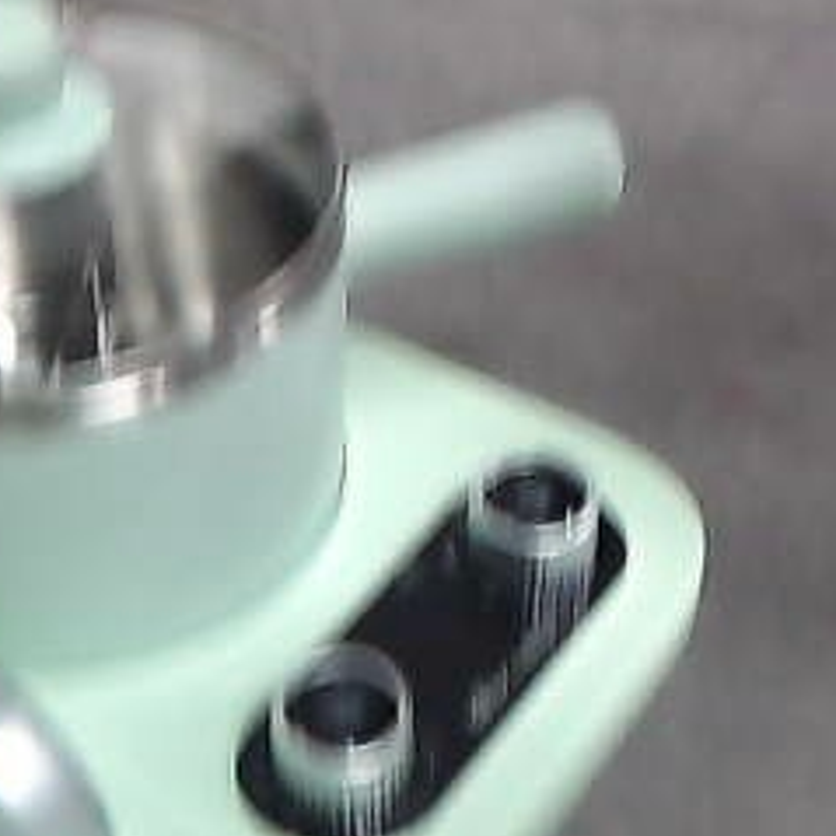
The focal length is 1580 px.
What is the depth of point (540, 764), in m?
0.374
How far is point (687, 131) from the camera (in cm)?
64.8
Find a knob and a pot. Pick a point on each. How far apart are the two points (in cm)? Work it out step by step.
Knob: at (341, 725), depth ≈ 36.5 cm
Pot: at (22, 218), depth ≈ 37.7 cm
Gap in the image plane ≈ 14.1 cm
Depth gap = 37.7 - 36.5 = 1.2 cm
Distance = sqrt(gap in the image plane^2 + depth gap^2) = sqrt(14.1^2 + 1.2^2) = 14.2 cm
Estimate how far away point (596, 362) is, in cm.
55.6
